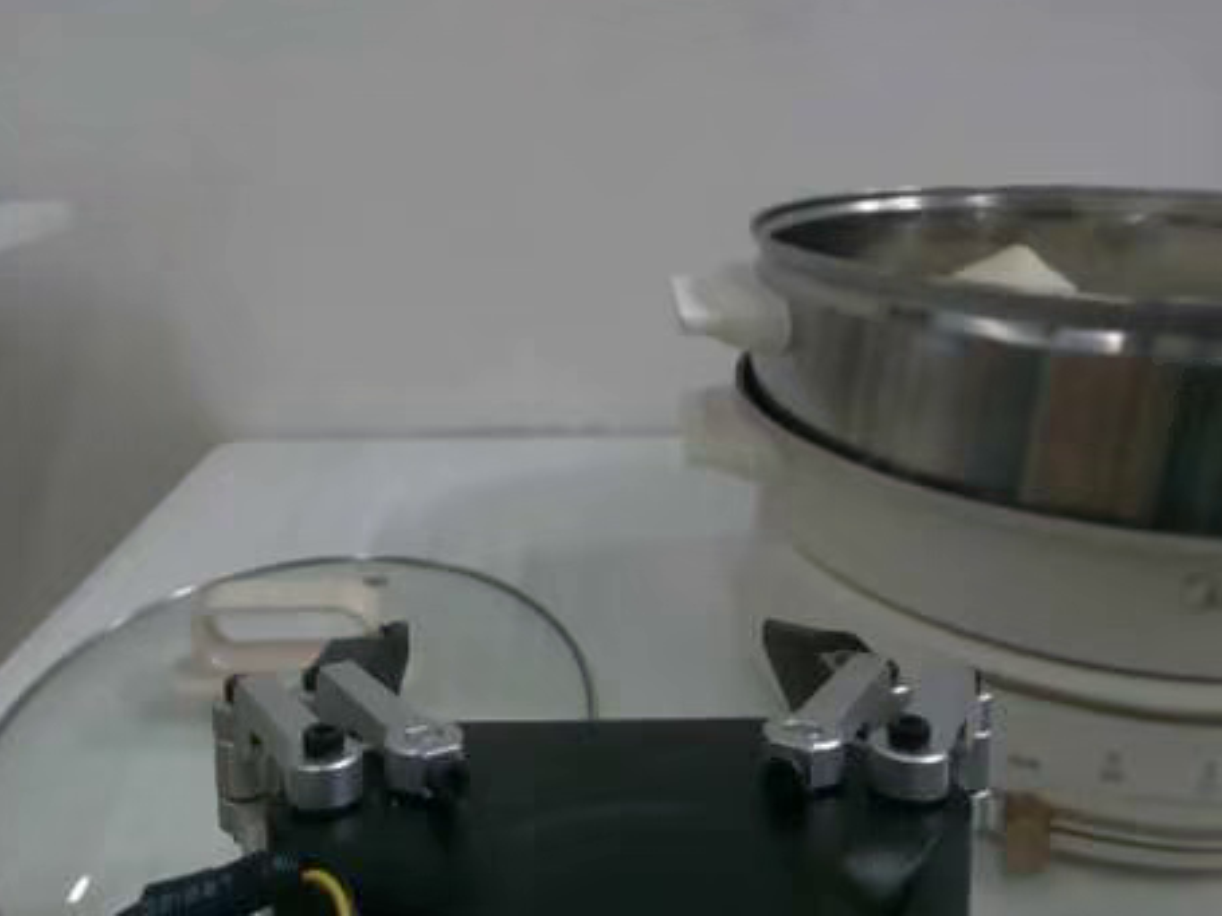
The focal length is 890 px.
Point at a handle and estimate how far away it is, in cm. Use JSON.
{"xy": [729, 307], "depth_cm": 36.8}
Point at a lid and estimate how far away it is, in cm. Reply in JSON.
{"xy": [89, 807], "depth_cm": 37.3}
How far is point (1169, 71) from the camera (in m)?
0.636
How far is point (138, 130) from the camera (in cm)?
67.9
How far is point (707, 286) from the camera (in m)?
0.392
